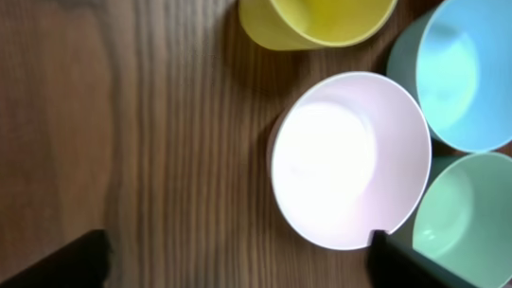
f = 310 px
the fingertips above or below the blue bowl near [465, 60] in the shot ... Below.
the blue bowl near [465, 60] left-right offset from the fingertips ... Right: 7.9 inches.
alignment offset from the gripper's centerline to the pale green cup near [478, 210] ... Right: 8.7 inches and down: 4.4 inches.
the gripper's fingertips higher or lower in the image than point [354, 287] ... Higher.
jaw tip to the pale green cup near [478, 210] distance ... 11.4 inches.
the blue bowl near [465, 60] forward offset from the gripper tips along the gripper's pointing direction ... 8.0 inches.
